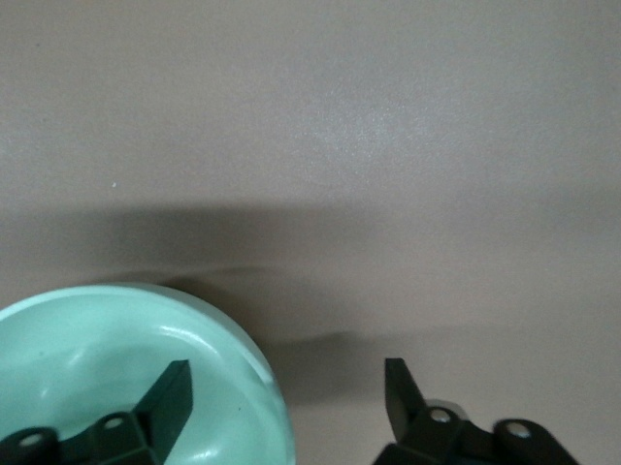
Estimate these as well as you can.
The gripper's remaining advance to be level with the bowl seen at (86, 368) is 1.3 cm.
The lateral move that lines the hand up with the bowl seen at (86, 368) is 9.7 cm to the left.
